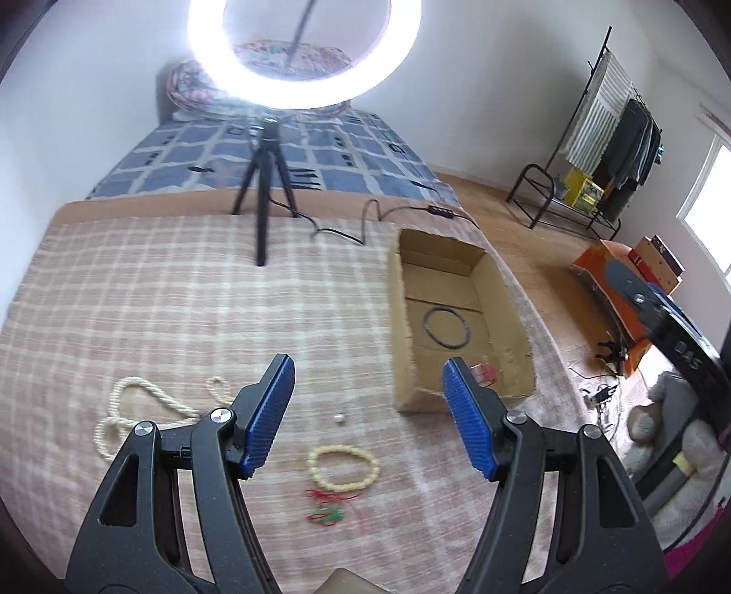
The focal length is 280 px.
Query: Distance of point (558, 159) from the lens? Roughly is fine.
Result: 1.6 meters.
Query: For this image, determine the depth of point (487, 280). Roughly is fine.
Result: 0.4 meters.
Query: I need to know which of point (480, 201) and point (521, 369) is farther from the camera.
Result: Point (480, 201).
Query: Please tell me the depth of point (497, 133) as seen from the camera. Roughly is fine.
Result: 1.6 meters.
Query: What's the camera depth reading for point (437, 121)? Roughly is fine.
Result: 1.5 meters.
